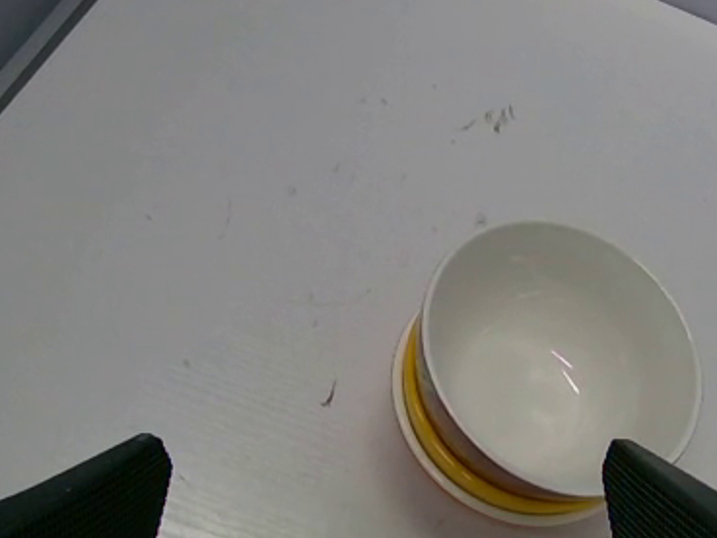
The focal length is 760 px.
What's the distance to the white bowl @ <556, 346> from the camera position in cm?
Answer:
33.7 cm
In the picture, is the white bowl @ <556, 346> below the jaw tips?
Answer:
No
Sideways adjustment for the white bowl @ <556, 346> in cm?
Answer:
Right by 6.8 cm
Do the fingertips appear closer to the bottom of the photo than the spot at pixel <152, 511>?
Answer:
No
